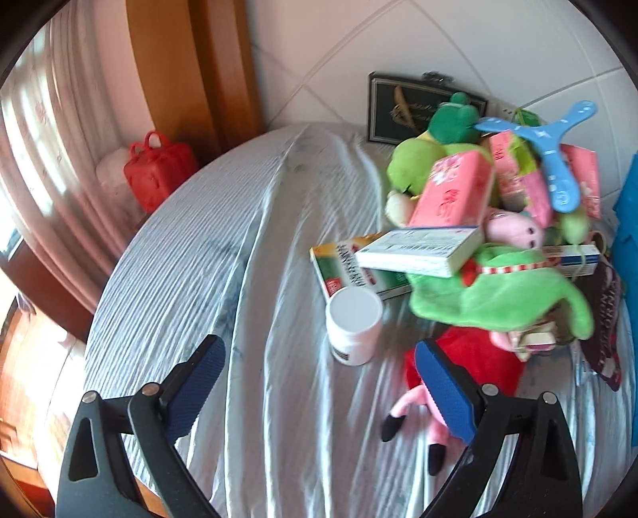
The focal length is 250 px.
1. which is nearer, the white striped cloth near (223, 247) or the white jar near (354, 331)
the white jar
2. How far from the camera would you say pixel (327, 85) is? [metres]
0.522 metres
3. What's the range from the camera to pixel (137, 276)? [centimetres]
29.6 centimetres
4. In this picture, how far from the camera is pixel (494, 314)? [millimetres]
126 millimetres
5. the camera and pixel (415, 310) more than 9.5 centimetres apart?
yep
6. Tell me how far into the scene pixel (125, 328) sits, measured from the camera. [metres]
0.242 metres
